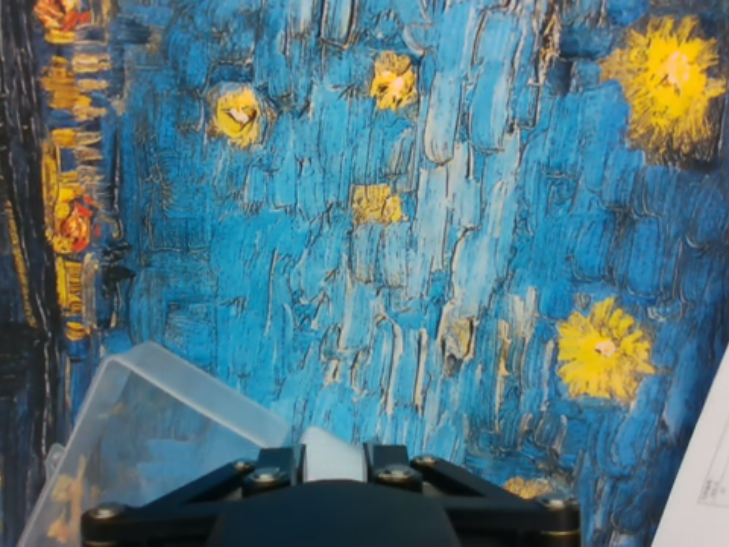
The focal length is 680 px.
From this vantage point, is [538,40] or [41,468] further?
[41,468]

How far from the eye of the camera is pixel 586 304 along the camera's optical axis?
12.58 inches

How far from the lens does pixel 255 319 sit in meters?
0.328

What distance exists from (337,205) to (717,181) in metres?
0.167

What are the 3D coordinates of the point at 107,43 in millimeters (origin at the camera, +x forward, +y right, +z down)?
(303, -115, -102)

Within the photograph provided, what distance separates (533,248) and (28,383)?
0.255 m

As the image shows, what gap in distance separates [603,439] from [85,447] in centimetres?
25.6

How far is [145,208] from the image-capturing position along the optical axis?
1.046 ft

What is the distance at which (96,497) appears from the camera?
353 millimetres

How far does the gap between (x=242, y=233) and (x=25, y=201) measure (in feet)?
0.341

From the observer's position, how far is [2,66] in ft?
1.009

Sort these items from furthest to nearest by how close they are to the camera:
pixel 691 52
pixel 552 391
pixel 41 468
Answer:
pixel 41 468
pixel 552 391
pixel 691 52

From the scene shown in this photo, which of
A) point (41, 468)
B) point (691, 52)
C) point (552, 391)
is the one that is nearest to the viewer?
point (691, 52)

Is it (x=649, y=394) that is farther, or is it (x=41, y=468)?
(x=41, y=468)

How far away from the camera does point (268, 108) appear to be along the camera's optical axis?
0.306 m

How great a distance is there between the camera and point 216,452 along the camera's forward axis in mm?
343

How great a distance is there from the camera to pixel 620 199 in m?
0.308

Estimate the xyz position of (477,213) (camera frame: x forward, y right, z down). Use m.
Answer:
(0.312, 0.051, -0.027)

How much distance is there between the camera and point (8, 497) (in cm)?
35.5

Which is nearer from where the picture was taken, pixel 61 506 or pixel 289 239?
pixel 289 239

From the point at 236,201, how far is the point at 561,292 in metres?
0.156

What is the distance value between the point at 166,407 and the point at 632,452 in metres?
0.227

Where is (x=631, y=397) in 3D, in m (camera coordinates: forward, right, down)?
(0.329, 0.125, 0.058)
